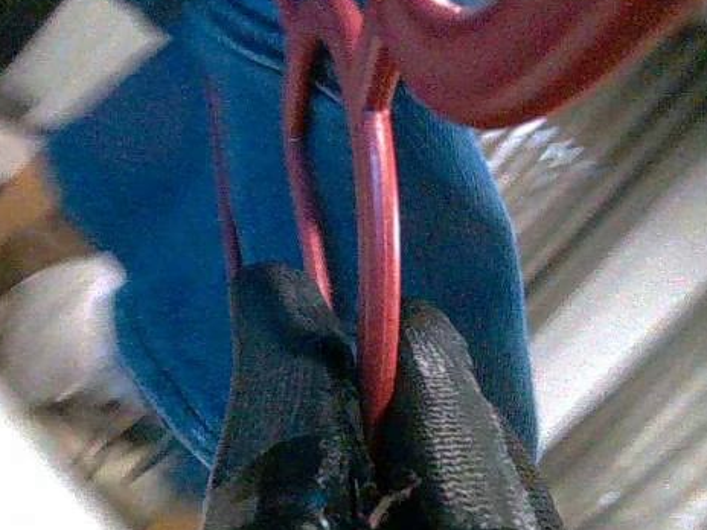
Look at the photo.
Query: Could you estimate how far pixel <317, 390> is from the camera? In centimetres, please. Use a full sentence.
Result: Relative to the camera, pixel <317, 390> sits at a depth of 6.3 cm.
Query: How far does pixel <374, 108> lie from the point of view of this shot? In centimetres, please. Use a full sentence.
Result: In this image, the depth of pixel <374, 108> is roughly 7.5 cm.
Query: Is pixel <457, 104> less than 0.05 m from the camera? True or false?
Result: False
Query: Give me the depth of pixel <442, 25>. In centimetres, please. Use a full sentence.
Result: The camera is separated from pixel <442, 25> by 6.3 cm.
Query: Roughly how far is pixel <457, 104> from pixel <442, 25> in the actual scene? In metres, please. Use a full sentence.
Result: The segment joining pixel <457, 104> and pixel <442, 25> has a length of 0.008 m.
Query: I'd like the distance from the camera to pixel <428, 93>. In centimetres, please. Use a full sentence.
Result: Pixel <428, 93> is at a depth of 6.4 cm.
